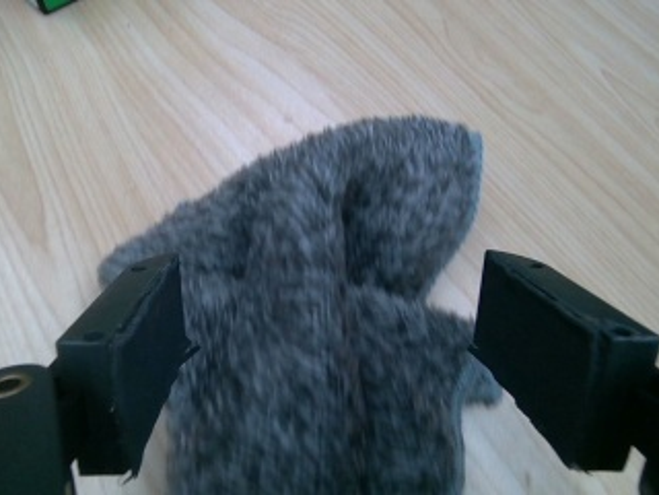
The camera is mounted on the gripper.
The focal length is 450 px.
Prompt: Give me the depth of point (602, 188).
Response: 0.223m

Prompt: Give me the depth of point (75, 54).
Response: 0.195m

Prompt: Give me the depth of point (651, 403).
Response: 0.068m

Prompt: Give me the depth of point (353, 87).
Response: 0.220m

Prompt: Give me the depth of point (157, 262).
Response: 0.090m

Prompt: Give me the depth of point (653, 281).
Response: 0.203m

